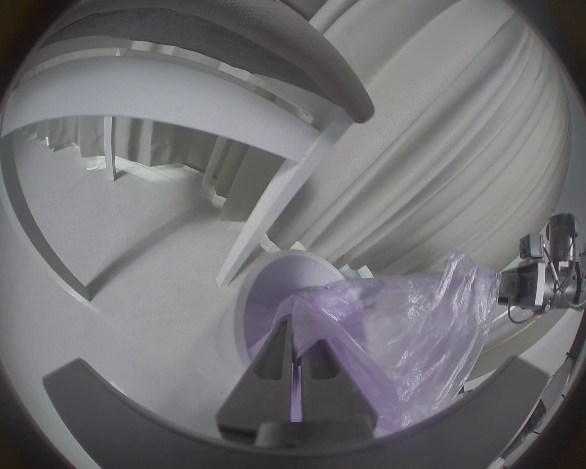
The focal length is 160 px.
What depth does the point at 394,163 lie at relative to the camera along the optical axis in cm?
36.7

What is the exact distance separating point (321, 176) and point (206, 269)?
385 millimetres

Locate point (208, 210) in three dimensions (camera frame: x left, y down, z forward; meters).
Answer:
(0.280, -0.083, 0.492)

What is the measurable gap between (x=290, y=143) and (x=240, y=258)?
21.9cm

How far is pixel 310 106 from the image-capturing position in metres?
0.13

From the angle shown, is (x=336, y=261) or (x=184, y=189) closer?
(x=184, y=189)

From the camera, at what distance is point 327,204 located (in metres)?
0.41

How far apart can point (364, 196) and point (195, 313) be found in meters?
0.54

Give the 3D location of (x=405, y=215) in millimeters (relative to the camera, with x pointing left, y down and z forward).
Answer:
(-367, -65, 446)

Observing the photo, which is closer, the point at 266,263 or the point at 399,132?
the point at 266,263

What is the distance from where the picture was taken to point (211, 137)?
0.44m

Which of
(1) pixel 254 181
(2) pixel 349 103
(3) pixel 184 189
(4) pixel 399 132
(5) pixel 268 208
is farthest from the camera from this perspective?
(3) pixel 184 189

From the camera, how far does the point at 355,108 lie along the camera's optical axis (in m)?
0.10

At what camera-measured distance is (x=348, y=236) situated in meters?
0.50

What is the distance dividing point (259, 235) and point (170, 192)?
42.5 cm

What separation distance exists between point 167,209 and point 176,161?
20.3 centimetres

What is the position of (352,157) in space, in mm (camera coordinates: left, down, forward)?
(-144, -185, 337)

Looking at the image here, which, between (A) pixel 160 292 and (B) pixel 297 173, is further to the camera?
(A) pixel 160 292

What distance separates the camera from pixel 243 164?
35.1cm

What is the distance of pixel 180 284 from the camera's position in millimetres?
317

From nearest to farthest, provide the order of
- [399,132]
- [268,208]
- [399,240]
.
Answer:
1. [268,208]
2. [399,132]
3. [399,240]

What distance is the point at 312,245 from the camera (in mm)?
588

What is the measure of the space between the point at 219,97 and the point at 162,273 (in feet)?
1.27
